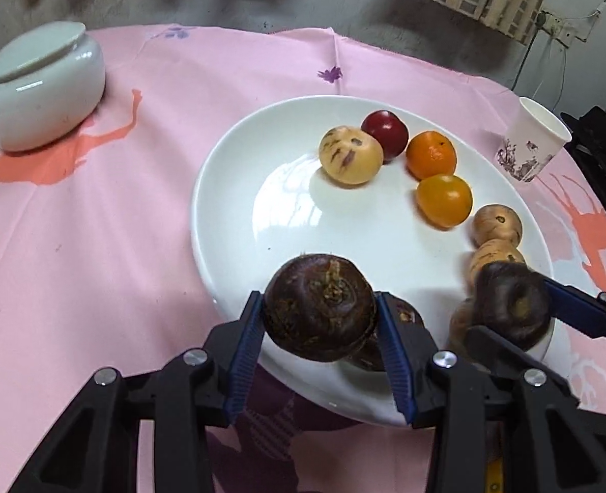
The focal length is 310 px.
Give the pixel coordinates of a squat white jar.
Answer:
(41, 92)

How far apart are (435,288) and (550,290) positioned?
0.079 m

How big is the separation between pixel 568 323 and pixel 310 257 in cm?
13.6

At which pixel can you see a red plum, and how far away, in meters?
(384,132), 0.225 meters

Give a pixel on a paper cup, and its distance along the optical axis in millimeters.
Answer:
(529, 140), 238 millimeters

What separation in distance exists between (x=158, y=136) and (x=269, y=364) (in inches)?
7.50

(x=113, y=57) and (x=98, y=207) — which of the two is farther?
(x=113, y=57)

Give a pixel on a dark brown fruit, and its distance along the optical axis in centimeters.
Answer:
(319, 306), 10.3 centimeters

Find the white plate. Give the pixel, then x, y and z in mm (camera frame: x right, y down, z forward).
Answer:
(247, 222), at (-33, -14, 185)

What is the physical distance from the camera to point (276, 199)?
0.662ft

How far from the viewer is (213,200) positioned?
0.169 m

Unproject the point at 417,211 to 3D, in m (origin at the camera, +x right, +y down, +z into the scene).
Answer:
(0.087, -0.026, 0.225)

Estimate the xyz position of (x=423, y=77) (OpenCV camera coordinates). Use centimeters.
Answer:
(17.0, -23.6, 37.1)

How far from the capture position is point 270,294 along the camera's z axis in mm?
110

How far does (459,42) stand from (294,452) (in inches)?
41.77

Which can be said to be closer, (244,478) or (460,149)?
(244,478)

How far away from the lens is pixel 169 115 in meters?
0.226

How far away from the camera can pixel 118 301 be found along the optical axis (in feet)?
0.470

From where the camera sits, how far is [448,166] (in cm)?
22.8

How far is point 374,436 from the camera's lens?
0.133 metres

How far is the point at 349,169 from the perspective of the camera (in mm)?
204

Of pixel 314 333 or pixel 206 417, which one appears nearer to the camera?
pixel 206 417

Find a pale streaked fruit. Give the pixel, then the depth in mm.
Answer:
(349,156), 199 mm
